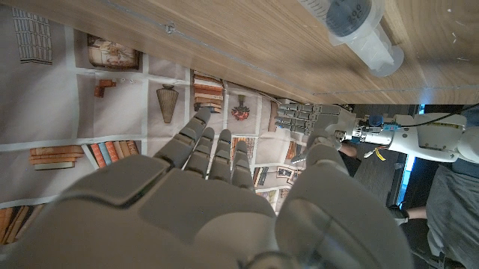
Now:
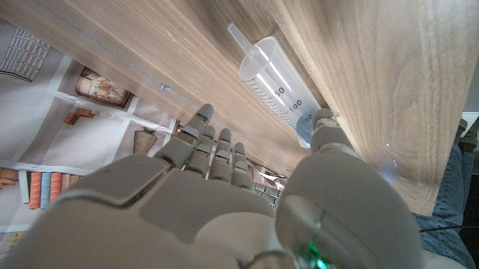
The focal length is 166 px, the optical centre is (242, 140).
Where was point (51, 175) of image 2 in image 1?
[105, 145]
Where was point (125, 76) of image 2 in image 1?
[127, 30]
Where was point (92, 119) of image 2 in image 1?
[116, 88]
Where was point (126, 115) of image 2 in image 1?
[143, 76]
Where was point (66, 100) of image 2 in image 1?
[87, 75]
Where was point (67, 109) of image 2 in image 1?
[92, 83]
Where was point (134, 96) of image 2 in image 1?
[143, 53]
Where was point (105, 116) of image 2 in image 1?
[125, 81]
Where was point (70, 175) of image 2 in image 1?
[119, 142]
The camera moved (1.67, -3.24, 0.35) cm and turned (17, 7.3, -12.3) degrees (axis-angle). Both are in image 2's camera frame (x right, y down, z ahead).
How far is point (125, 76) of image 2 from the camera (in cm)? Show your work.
Match in image 1: (127, 30)
Lens distortion: small, but non-square pixels can throw off triangulation
Depth ~ 45.2 cm
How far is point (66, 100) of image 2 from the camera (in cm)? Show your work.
Match in image 1: (87, 75)
Lens distortion: small, but non-square pixels can throw off triangulation
Depth ~ 49.5 cm
